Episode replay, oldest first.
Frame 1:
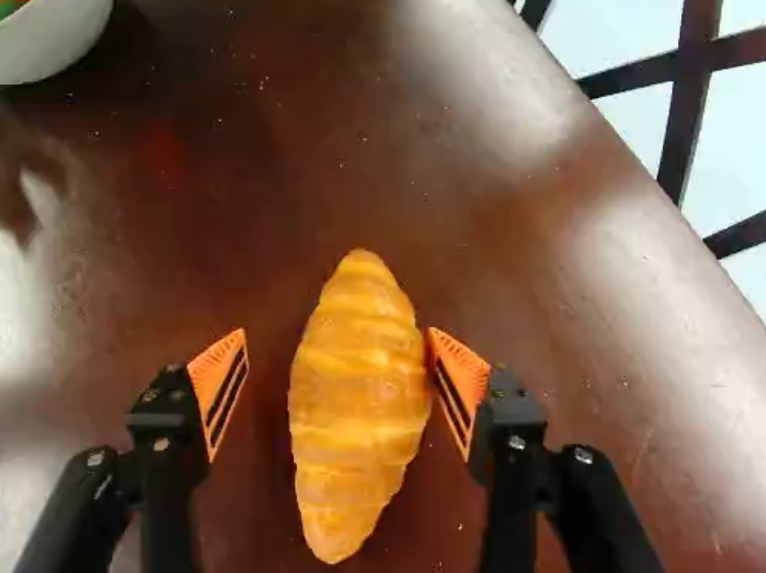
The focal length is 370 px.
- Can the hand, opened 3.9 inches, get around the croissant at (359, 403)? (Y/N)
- Y.
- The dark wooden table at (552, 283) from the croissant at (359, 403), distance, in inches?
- 5.1 inches.
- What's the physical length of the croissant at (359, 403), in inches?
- 5.5 inches.
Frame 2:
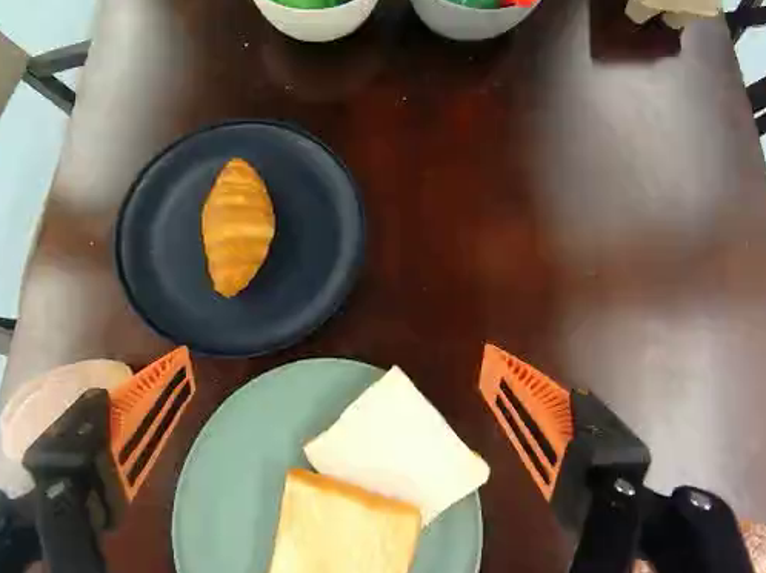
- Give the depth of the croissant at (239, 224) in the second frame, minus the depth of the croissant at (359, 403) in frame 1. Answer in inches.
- 7.3 inches.
